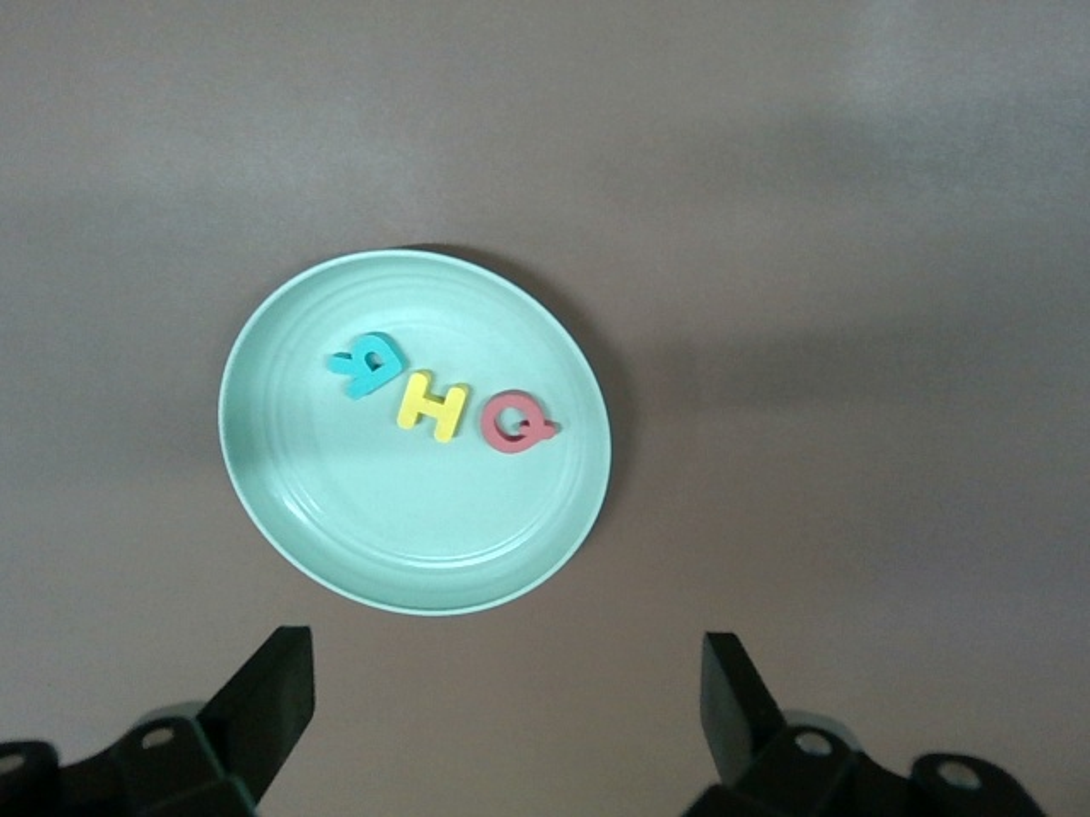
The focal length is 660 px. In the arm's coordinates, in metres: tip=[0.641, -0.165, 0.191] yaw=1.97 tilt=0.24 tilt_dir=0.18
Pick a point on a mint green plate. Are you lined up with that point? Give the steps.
Mint green plate: at (411, 523)
Going straight down, the gripper lands at: (548, 421)
Error right in the image ≈ -0.080 m
Error up in the image ≈ -0.064 m
Image right, in the arm's axes = (cos(yaw), sin(yaw)) = (cos(1.97), sin(1.97)) = (-0.389, 0.921)
Image up, in the arm's axes = (-sin(yaw), cos(yaw)) = (-0.921, -0.389)
Move = error right · image right + error up · image up = -0.080 · (-0.389, 0.921) + (-0.064) · (-0.921, -0.389) = (0.090, -0.049) m
Target = tip + move = (0.641, -0.165) + (0.090, -0.049) = (0.731, -0.214) m
Length of the move = √(0.090² + (-0.049)²) = 0.102 m
Lined up (within 0.02 m)? 0.102 ≥ 0.02, so no
